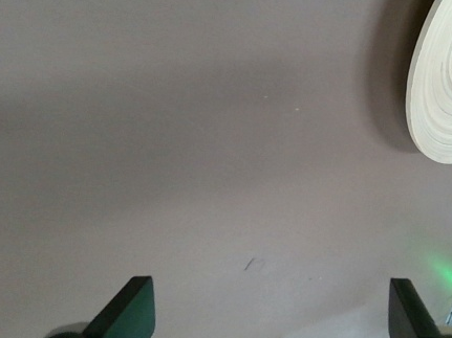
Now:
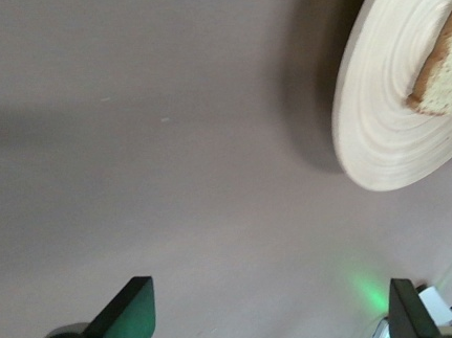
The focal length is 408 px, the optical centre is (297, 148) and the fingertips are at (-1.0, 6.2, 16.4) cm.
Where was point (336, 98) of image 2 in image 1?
[407, 94]
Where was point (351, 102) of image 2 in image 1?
[418, 97]
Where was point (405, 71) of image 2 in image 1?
out of view
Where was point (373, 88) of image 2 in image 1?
[435, 85]
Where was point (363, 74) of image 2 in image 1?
[426, 75]
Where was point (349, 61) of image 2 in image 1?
[417, 65]
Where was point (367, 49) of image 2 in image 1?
[429, 56]
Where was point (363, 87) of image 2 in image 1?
[426, 84]
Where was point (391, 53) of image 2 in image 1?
[447, 57]
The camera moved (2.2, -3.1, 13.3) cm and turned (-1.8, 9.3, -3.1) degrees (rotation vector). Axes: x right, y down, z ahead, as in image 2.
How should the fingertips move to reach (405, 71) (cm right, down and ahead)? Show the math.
Same point in image 1: out of view, so can't triangulate
Estimated depth ≈ 36.7 cm
Right of the camera = (x − centre x) × depth ÷ focal length = (405 − 297) × 36.7 ÷ 408 = 9.7 cm
Down from the camera = (y − centre y) × depth ÷ focal length = (71 − 148) × 36.7 ÷ 408 = -6.9 cm
Offset = (right, down, depth) − fingertips = (9.7, -6.9, 36.7) − (-1.0, 6.2, 16.4) = (10.7, -13.1, 20.3) cm
Would closing now pinch that exact spot? no
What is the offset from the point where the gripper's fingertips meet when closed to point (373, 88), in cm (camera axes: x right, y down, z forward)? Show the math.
Same point in image 1: (435, 85)
Lens distortion: small
Corrected for the turn = (435, 85) rotated by (1.8, -9.3, 3.1) degrees = (368, 80)
Shift in y = 80 − 88 = -8 px, too small to triangulate
Estimated depth ≈ 34.0 cm
Right of the camera = (x − centre x) × depth ÷ focal length = (373 − 297) × 34.0 ÷ 408 = 6.3 cm
Down from the camera = (y − centre y) × depth ÷ focal length = (88 − 148) × 34.0 ÷ 408 = -5.0 cm
Offset = (right, down, depth) − fingertips = (6.3, -5.0, 34.0) − (-1.0, 6.2, 16.4) = (7.3, -11.2, 17.6) cm
Would closing now pinch that exact spot? no
